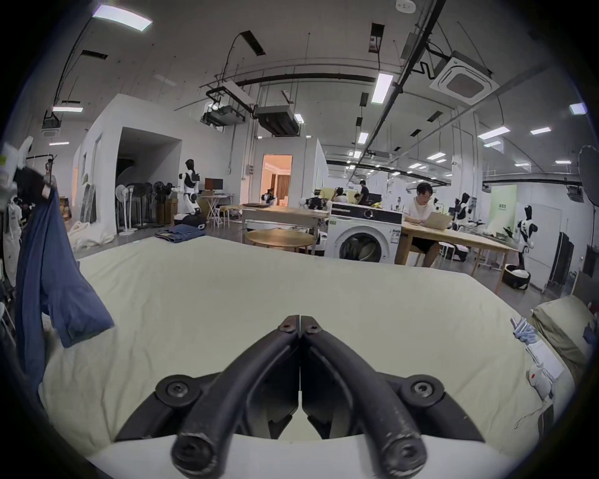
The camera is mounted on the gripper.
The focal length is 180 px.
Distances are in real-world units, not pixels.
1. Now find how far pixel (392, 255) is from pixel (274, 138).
622.6 centimeters
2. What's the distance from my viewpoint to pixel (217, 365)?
24.2 centimeters
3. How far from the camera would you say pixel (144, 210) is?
368.4 centimeters
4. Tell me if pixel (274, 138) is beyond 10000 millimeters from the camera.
no
